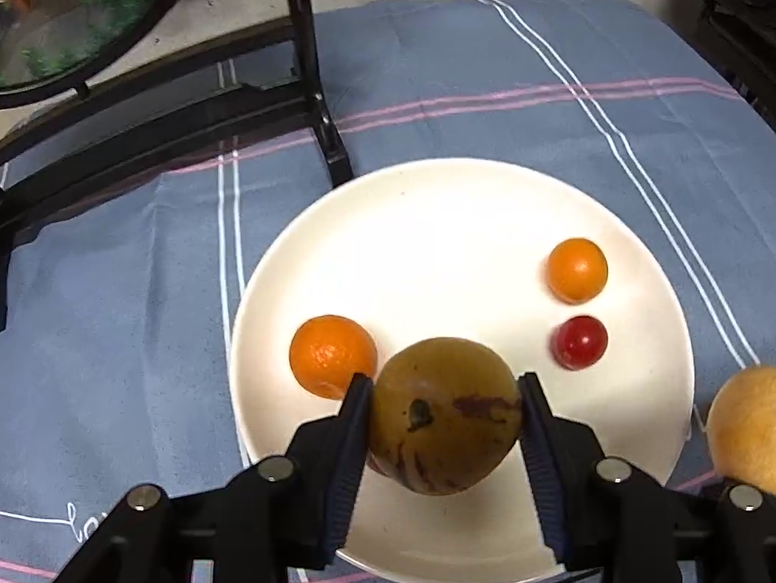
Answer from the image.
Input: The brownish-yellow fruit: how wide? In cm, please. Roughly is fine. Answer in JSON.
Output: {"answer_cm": 4}
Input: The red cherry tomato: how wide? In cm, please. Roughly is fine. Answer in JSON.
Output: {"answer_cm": 3}
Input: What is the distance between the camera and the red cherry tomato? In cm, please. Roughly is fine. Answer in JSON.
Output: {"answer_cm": 23}
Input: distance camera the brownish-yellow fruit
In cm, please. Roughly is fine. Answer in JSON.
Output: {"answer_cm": 10}
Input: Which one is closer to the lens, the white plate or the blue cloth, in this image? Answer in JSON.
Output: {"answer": "white plate"}
